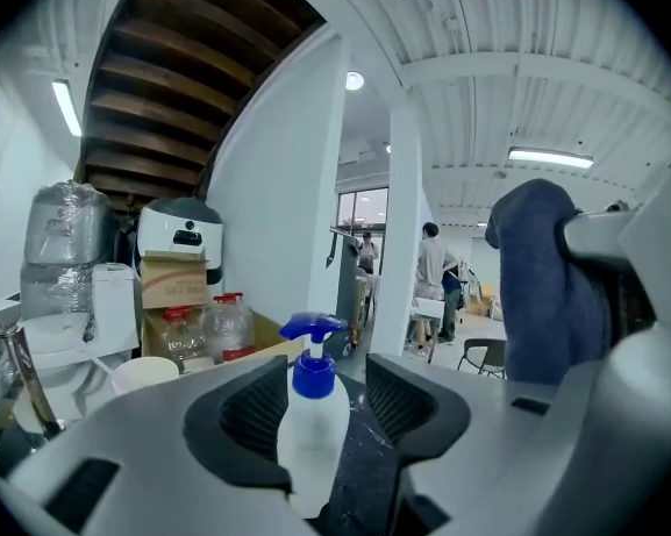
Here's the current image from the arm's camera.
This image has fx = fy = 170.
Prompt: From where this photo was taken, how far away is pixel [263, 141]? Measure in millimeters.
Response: Estimated at 1002 millimeters.

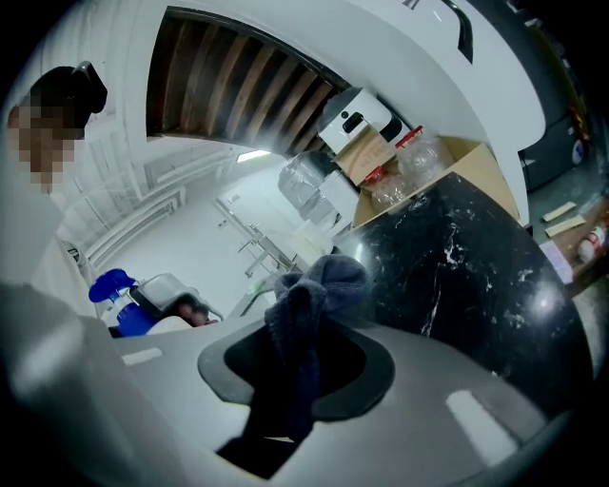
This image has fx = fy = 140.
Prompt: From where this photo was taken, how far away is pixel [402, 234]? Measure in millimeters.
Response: Estimated at 184 millimeters.

